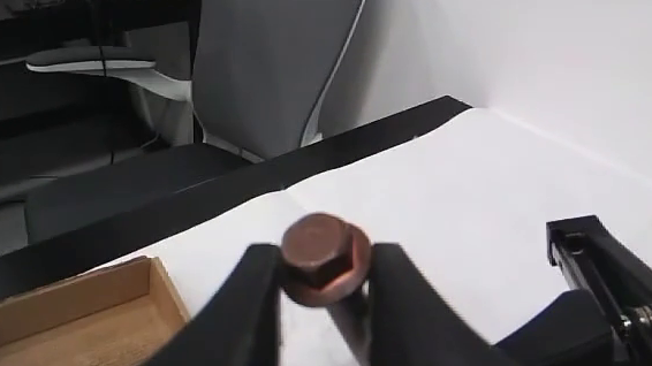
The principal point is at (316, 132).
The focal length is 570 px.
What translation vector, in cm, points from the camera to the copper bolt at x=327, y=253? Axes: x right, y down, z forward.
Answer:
(0.2, 2.3, 10.8)
